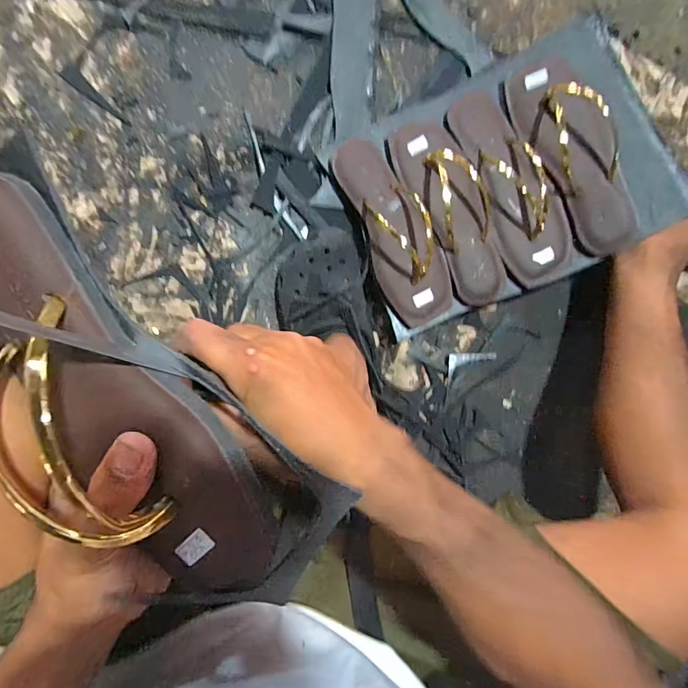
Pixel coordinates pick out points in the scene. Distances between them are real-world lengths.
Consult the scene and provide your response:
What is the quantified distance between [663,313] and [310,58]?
19.68 inches

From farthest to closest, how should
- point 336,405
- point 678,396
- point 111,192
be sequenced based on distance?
1. point 111,192
2. point 678,396
3. point 336,405

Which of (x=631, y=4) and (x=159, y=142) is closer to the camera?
(x=159, y=142)

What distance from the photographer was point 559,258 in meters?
0.50

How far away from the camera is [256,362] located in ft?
0.73

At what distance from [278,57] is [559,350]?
520 mm

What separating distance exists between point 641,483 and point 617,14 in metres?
0.60

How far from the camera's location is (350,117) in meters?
0.52

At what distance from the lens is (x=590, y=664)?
0.807 feet

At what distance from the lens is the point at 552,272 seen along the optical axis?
50.8 centimetres

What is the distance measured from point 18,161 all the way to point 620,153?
2.223 feet

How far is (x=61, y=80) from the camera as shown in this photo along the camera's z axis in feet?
1.55

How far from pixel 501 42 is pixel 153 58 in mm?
428

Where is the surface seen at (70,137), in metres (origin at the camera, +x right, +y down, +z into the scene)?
(-0.314, -0.236, 0.478)

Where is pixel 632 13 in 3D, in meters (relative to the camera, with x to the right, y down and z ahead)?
(0.387, -0.443, 0.559)

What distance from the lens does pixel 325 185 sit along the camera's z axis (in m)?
0.52

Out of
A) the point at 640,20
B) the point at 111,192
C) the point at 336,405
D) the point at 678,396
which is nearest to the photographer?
the point at 336,405

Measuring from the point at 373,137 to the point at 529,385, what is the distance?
1.284 ft

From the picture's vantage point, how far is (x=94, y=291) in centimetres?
20.6

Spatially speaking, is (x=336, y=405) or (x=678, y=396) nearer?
(x=336, y=405)

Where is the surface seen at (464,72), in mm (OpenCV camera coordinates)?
(152, -342, 526)

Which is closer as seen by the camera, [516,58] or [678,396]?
[678,396]

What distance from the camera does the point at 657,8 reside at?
559mm
